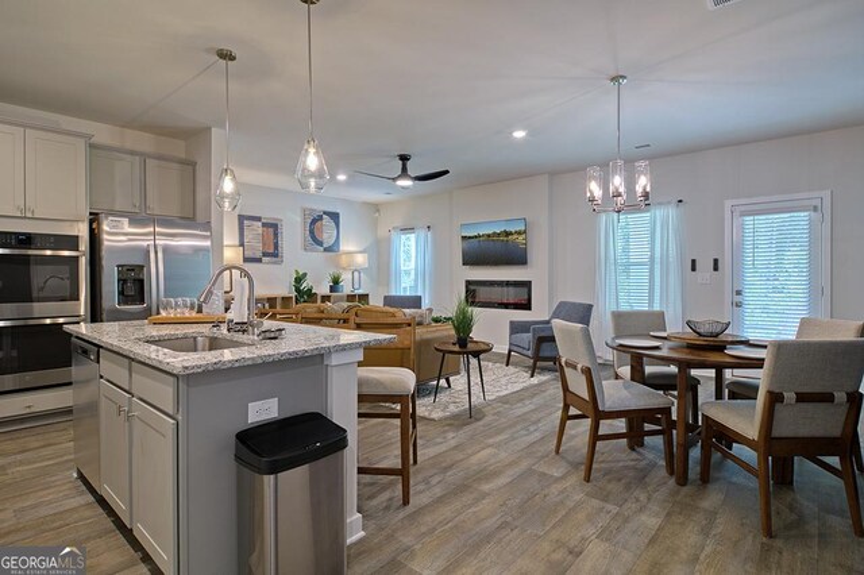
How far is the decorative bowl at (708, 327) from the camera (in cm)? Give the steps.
Endpoints: (686, 324), (730, 324)
Physical size: about 30.9 cm
Size in pixels = 730 - 686 = 44 px
Focal length: about 450 px
Depth = focal length * physical size / size in pixels = 450 * 30.9 / 44 = 316.0 cm
